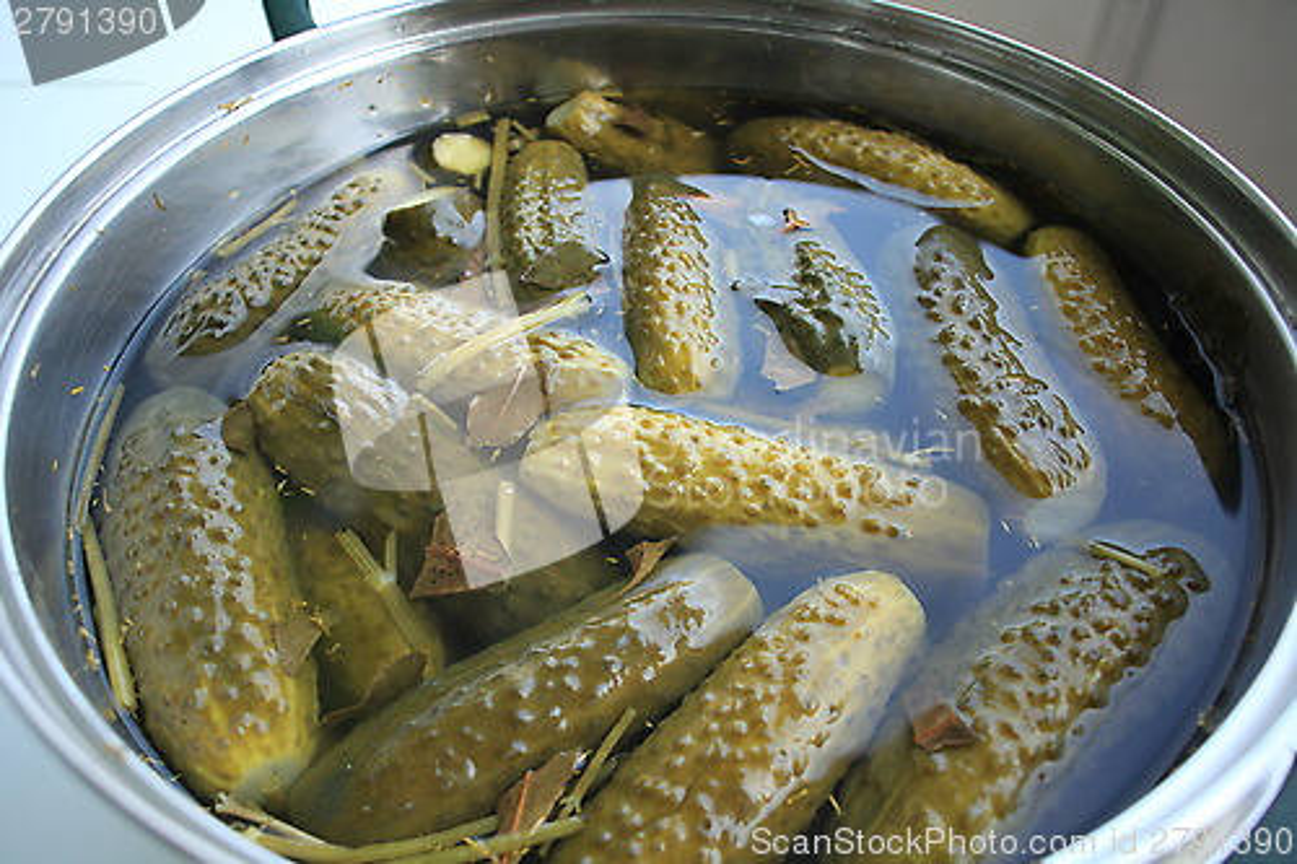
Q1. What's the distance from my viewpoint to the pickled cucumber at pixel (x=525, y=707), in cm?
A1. Roughly 33.3 cm.

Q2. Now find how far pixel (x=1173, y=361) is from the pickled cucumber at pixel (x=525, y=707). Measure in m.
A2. I get 0.185 m.

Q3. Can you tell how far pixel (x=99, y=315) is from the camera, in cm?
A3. I'd estimate 40.5 cm.

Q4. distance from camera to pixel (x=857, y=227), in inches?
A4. Depth: 17.5 in.

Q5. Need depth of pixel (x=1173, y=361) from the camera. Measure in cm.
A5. It's roughly 40.2 cm from the lens.

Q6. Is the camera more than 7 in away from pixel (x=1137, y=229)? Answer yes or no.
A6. yes

